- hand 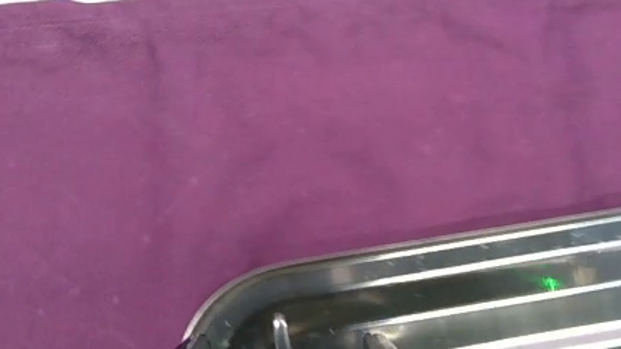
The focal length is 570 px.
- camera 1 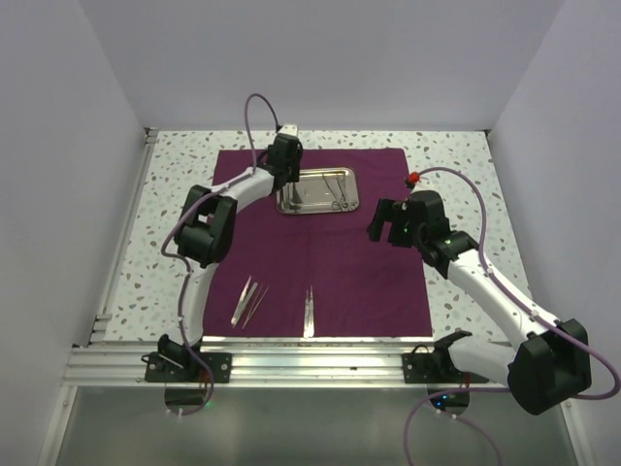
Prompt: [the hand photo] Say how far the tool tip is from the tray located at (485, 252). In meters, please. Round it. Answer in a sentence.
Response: The tray located at (485, 252) is located 0.07 m from the end effector's fingertips.

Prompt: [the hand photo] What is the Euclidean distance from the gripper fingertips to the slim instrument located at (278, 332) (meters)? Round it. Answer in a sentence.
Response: The gap between the jaw tips and the slim instrument located at (278, 332) is about 0.02 m.

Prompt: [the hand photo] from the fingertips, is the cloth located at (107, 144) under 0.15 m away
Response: Yes

